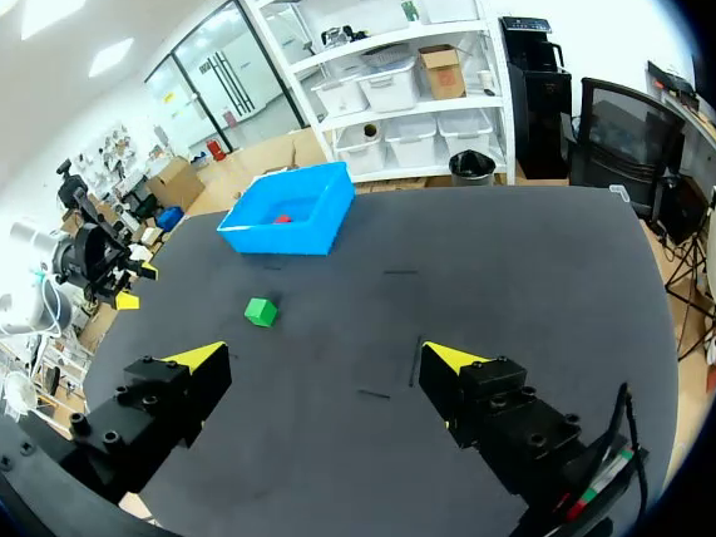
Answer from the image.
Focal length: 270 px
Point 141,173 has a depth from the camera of 2731 mm.
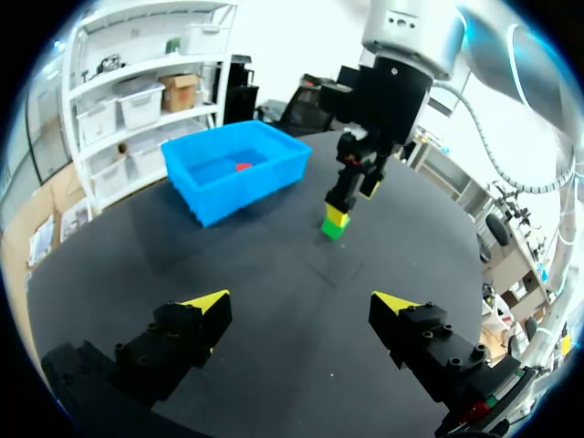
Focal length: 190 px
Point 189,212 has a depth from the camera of 259 mm.
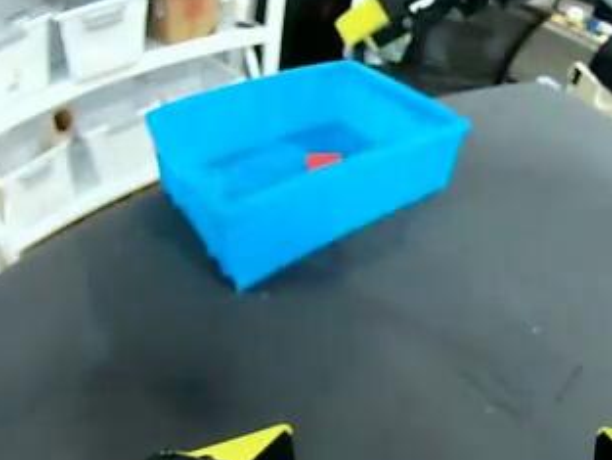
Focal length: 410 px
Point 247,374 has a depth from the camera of 229 mm.
